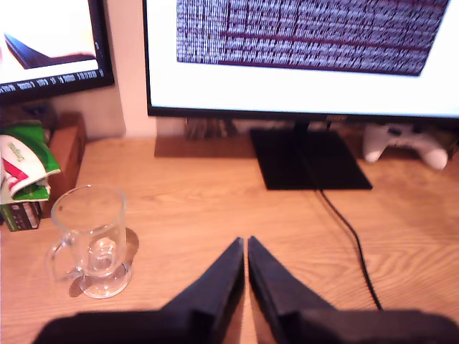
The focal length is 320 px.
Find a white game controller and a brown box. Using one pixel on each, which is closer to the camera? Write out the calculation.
White game controller: pixel (396, 135), depth ≈ 61.4 cm
Brown box: pixel (67, 142), depth ≈ 47.7 cm
Depths: 47.7 < 61.4
Answer: brown box
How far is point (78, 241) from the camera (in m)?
0.285
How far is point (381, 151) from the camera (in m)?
0.604
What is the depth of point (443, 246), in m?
0.471
